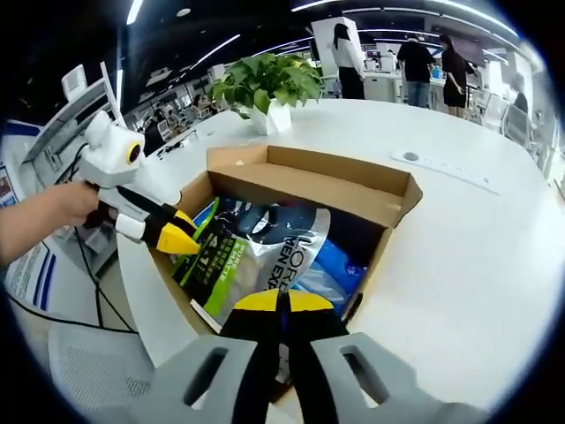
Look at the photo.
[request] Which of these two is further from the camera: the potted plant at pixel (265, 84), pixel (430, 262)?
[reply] The potted plant at pixel (265, 84), I'd say.
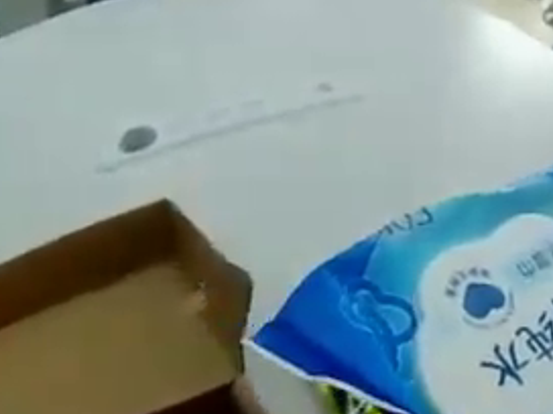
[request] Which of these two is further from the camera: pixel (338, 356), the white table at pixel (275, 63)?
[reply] The white table at pixel (275, 63), I'd say.
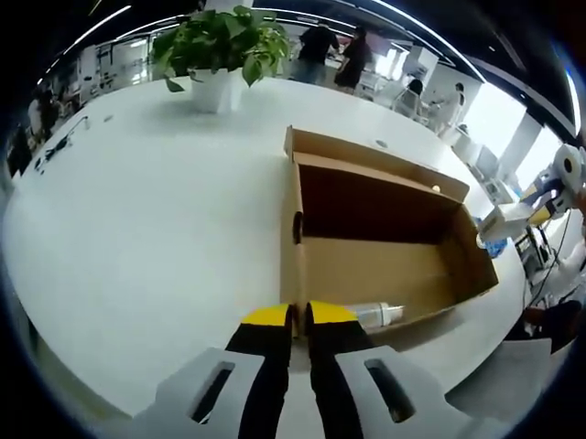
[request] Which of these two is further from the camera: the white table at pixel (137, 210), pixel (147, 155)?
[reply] Pixel (147, 155), I'd say.
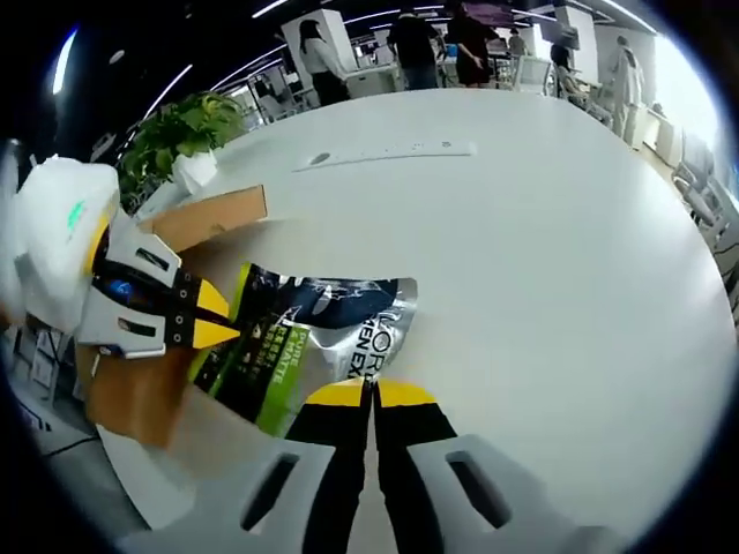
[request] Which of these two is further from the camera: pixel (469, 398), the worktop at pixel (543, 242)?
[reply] The worktop at pixel (543, 242), I'd say.
